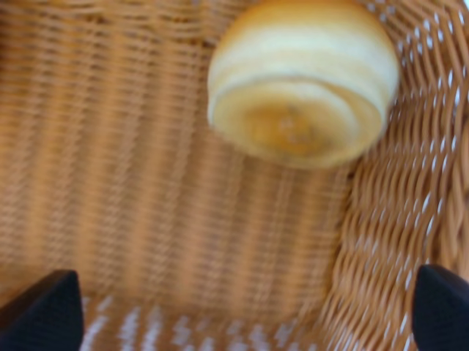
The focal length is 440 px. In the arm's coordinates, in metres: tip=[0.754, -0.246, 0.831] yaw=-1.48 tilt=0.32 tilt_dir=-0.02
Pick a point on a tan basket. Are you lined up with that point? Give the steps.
Tan basket: at (202, 246)
Going straight down, the gripper lands at: (234, 223)
Offset right in the picture ≈ -0.016 m
Offset up in the picture ≈ -0.012 m
Picture right, in the arm's axes = (cos(yaw), sin(yaw)) = (cos(-1.48), sin(-1.48)) = (0.091, -0.996)
Picture up, in the arm's axes = (-sin(yaw), cos(yaw)) = (0.996, 0.091)
Move = offset right × picture right + offset up × picture up = -0.016 × (0.091, -0.996) + (-0.012) × (0.996, 0.091) = (-0.013, 0.015) m
Goal = tip + move = (0.754, -0.246) + (-0.013, 0.015) = (0.741, -0.231) m
Distance to move = √((-0.013)² + 0.015²) = 0.01985 m
Lined up (within 0.02 m)? 0.01985 < 0.02, so yes
